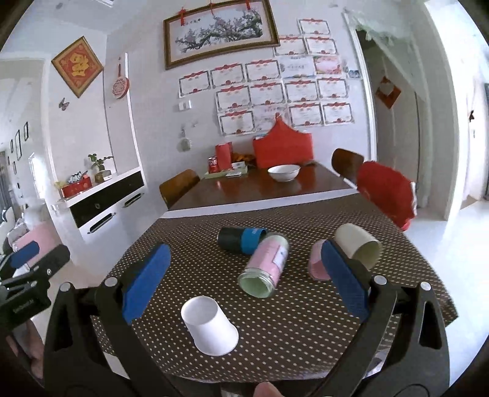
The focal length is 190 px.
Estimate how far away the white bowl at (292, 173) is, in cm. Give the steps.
True size ≈ 15.2 cm
Opposite edges: (268, 173), (298, 173)
Apparent size = 298 − 268 = 30 px
Distance = focal length × true size ÷ apparent size = 190 × 15.2 ÷ 30 = 96.3 cm
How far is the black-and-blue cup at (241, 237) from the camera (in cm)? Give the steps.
True size ≈ 6.2 cm
Opposite edges: (241, 253), (242, 227)
Apparent size = √((242 − 241)² + (253 − 227)²) = 26 px
Distance = focal length × true size ÷ apparent size = 190 × 6.2 ÷ 26 = 45.3 cm
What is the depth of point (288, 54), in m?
1.211
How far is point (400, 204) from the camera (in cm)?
50.0
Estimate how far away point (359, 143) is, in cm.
138.6
